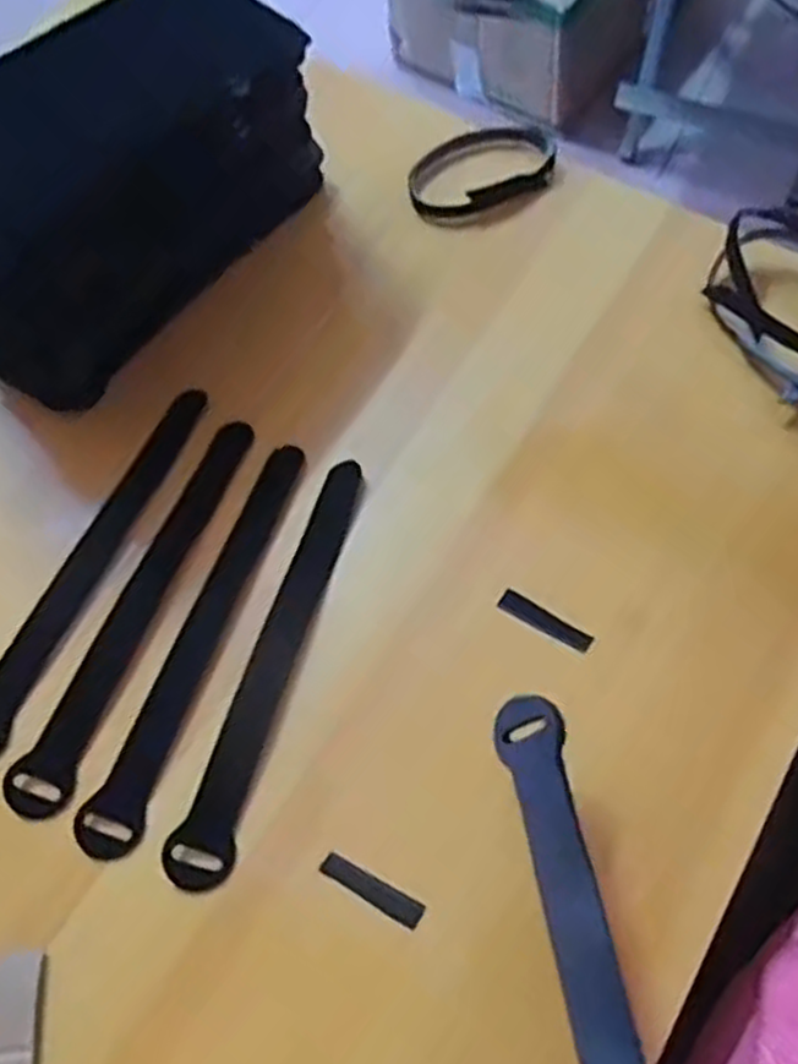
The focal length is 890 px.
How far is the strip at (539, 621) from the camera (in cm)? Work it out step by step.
Edges: (500, 596), (590, 648)
True size ≈ 4.6 cm
Size in pixels = √((590 − 500)² + (648 − 596)²) = 104 px
Distance = focal length × true size ÷ size in pixels = 890 × 4.6 ÷ 104 = 39.4 cm
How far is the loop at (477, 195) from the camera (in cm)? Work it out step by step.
Edges: (410, 203), (556, 143)
True size ≈ 9.0 cm
Size in pixels = √((556 − 410)² + (203 − 143)²) = 158 px
Distance = focal length × true size ÷ size in pixels = 890 × 9.0 ÷ 158 = 50.7 cm
